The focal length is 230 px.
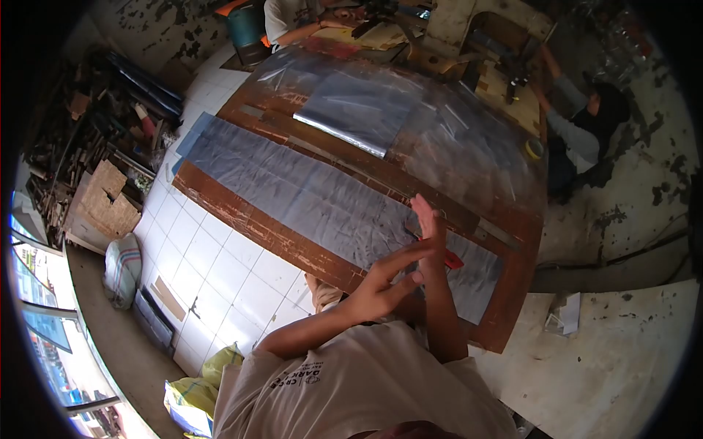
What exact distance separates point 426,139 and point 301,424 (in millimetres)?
723

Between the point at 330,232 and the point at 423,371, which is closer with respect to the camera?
the point at 423,371

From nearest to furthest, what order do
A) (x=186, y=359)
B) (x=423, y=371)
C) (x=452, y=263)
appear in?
(x=423, y=371), (x=452, y=263), (x=186, y=359)

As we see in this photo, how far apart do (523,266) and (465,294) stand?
234 mm

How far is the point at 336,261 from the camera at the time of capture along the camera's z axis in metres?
0.573

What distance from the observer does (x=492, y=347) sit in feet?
1.689

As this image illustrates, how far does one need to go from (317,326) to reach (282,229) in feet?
1.086

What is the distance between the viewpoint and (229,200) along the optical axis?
612 mm

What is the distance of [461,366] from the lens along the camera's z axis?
338mm

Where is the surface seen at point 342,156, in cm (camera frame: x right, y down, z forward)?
(-5.2, -19.9, 62.8)

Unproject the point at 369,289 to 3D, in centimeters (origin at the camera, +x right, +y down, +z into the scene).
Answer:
(1.1, 8.5, 29.6)

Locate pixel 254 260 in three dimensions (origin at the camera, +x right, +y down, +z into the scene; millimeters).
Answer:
(-826, 268, 1604)

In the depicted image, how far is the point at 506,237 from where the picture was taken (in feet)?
1.923

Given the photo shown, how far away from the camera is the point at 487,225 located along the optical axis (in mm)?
584

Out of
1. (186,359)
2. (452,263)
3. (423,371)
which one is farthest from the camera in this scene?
(186,359)

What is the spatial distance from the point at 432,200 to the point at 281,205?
0.413m

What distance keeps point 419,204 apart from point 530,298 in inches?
31.81

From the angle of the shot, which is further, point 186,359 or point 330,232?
point 186,359

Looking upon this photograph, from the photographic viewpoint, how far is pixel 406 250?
31.1 cm

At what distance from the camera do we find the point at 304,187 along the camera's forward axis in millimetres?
593

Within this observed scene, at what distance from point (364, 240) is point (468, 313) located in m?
0.350

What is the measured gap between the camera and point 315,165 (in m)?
0.601

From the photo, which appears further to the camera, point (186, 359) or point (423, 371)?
point (186, 359)
